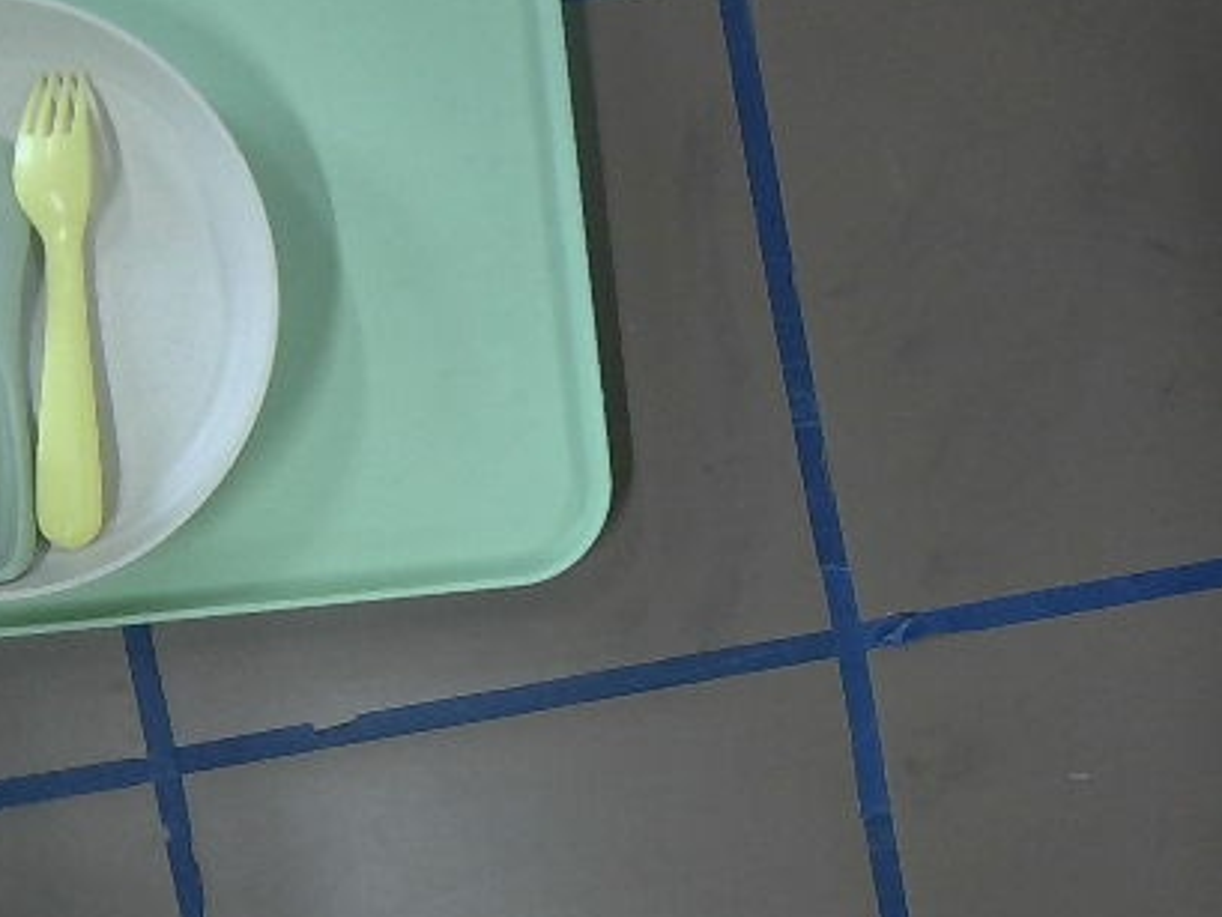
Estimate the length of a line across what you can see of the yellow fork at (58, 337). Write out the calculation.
Actual size ≈ 15.9 cm
Opposite edges: (52, 76), (63, 544)
Size in the image = sqrt((63 - 52)^2 + (544 - 76)^2) = 468 px
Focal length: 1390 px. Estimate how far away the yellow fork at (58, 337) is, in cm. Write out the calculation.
Distance from the camera = focal length * actual size / size in the image = 1390 * 15.9 / 468 = 47.2 cm
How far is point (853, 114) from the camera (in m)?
0.470
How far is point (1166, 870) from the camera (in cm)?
48.7
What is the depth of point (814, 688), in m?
0.483
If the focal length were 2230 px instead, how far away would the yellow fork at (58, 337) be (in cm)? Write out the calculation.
Distance from the camera = focal length * actual size / size in the image = 2230 * 15.9 / 468 = 75.8 cm
